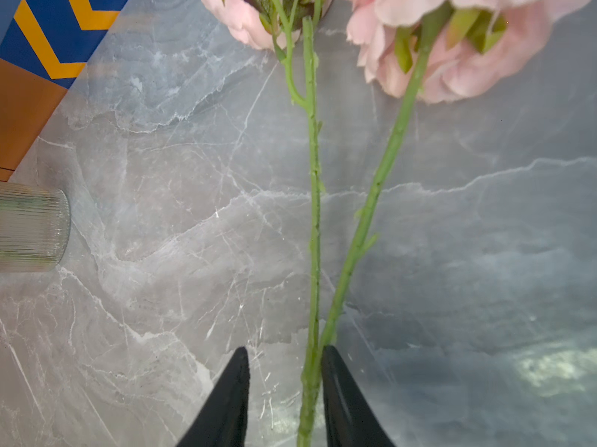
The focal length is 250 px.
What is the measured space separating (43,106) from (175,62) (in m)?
0.30

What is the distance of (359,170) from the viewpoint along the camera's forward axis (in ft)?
0.40

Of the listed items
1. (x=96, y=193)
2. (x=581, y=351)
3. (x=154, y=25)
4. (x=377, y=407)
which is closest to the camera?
(x=581, y=351)

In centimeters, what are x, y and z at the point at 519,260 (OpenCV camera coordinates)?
(7.7, 1.2, 9.3)

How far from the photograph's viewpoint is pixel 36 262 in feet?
0.81

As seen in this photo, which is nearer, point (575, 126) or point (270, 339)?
point (575, 126)

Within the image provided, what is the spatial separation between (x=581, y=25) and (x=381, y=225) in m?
0.09

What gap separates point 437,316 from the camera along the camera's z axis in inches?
4.04

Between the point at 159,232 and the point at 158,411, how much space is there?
4.52 inches

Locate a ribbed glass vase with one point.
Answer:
(1, 228)

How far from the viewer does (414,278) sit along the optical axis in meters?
0.11

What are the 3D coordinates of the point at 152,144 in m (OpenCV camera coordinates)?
(-0.121, -0.061, 0.198)

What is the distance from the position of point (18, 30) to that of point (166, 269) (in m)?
0.33

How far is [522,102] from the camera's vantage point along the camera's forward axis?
3.77 inches

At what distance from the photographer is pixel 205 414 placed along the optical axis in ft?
0.21

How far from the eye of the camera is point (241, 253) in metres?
0.15

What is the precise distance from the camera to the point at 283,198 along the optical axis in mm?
138
